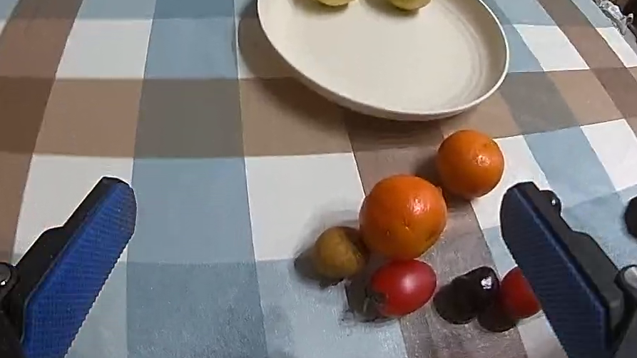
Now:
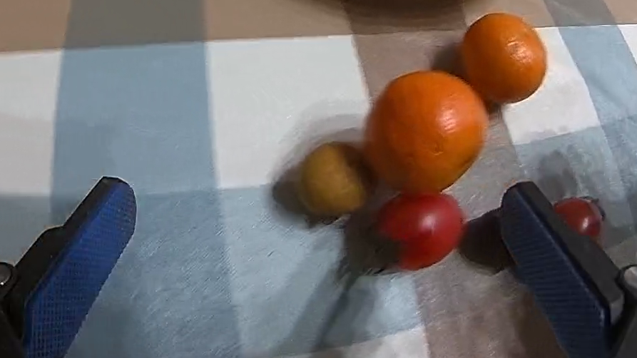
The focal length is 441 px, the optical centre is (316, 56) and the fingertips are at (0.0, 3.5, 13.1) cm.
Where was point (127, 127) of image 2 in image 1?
[184, 217]
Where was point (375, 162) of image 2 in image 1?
[369, 240]
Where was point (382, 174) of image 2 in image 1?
[374, 248]
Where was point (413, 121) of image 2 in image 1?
[391, 206]
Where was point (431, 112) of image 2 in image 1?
[404, 200]
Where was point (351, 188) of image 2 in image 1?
[350, 256]
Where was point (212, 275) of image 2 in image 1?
[249, 321]
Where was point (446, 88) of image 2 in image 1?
[415, 184]
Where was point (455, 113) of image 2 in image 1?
[420, 200]
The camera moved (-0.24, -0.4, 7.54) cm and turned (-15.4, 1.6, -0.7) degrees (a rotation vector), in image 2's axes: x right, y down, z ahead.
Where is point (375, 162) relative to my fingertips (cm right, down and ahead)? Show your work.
Same point in image 1: (369, 240)
Lens distortion: too large to triangulate
Depth by eye ≈ 15.2 cm
Right of the camera ≈ 2.1 cm
Down from the camera ≈ 3.8 cm
Offset = (right, down, depth) − fingertips = (2.1, 3.8, 15.2) − (0.0, 3.5, 13.1) = (2.1, 0.3, 2.1) cm
Between the fingers? no
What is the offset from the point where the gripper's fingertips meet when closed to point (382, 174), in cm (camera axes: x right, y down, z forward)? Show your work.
Same point in image 1: (374, 248)
Lens distortion: too large to triangulate
Depth by eye ≈ 15.1 cm
Right of the camera ≈ 2.3 cm
Down from the camera ≈ 4.2 cm
Offset = (right, down, depth) − fingertips = (2.3, 4.2, 15.1) − (0.0, 3.5, 13.1) = (2.3, 0.7, 2.0) cm
Between the fingers? no
